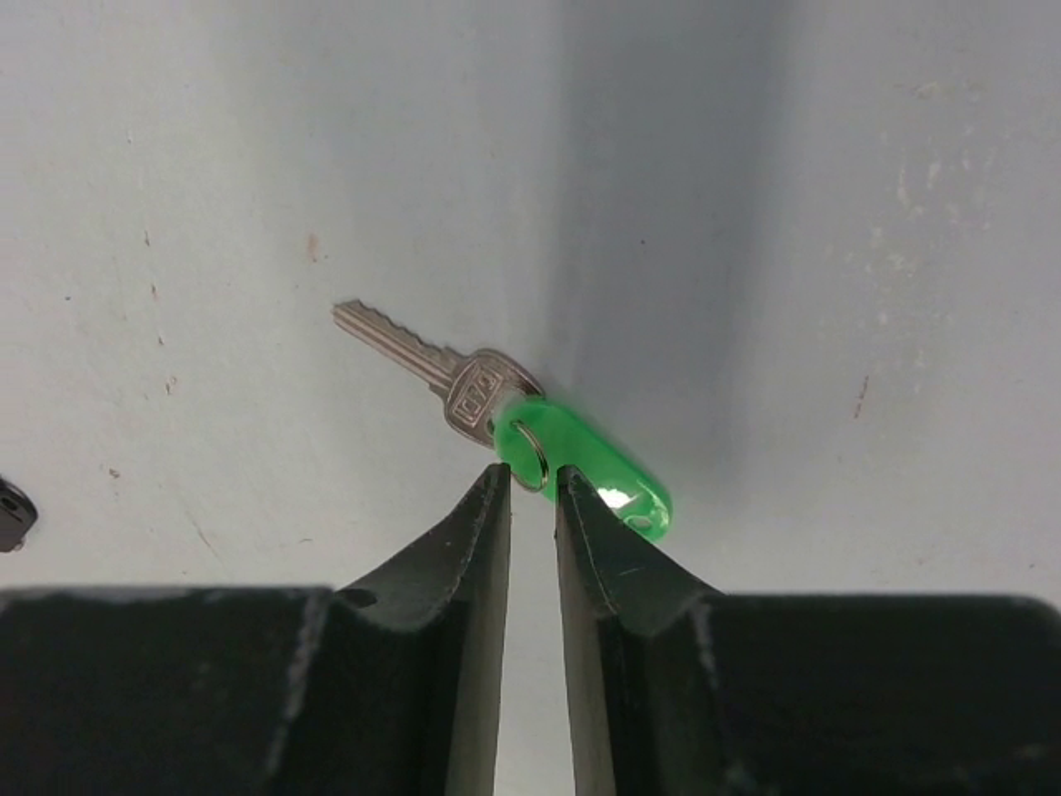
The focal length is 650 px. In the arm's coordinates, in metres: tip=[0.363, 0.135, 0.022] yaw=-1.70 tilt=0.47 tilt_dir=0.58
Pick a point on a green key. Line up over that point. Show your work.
Green key: at (539, 435)
Where the gripper would land: (539, 464)
Offset right in the image ≈ 0.000 m
Offset up in the image ≈ 0.008 m
Image right, in the arm's axes = (cos(yaw), sin(yaw)) = (cos(-1.70), sin(-1.70)) = (-0.129, -0.992)
Image up, in the arm's axes = (-sin(yaw), cos(yaw)) = (0.992, -0.129)
Move = offset right × image right + offset up × image up = 0.000 × (-0.129, -0.992) + 0.008 × (0.992, -0.129) = (0.008, -0.001) m
New position = tip + move = (0.363, 0.135) + (0.008, -0.001) = (0.371, 0.134) m
Distance to move = √(0.008² + (-0.001)²) = 0.008 m
Lined up before the move (within 0.02 m)? 0.008 < 0.02, so yes
